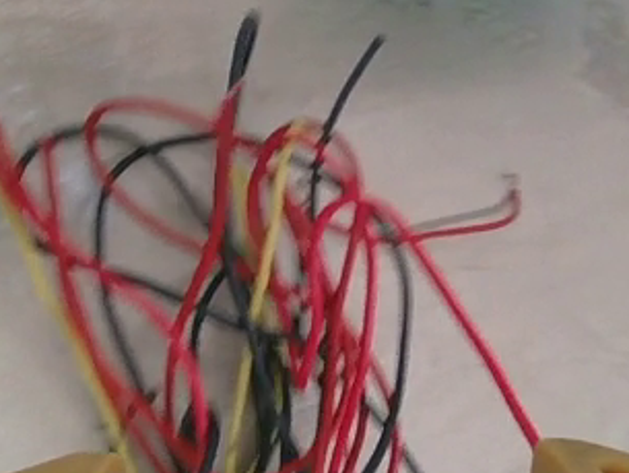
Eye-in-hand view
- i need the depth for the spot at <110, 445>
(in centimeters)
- Roughly 25.6 cm.
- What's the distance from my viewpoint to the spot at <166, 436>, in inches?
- Estimated at 9.9 in.
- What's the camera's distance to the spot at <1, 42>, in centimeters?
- Somewhere near 26.8 cm.
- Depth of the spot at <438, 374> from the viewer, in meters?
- About 0.344 m.
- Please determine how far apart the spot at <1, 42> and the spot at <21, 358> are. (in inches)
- Close to 4.2 in.
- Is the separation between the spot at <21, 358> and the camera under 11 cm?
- no
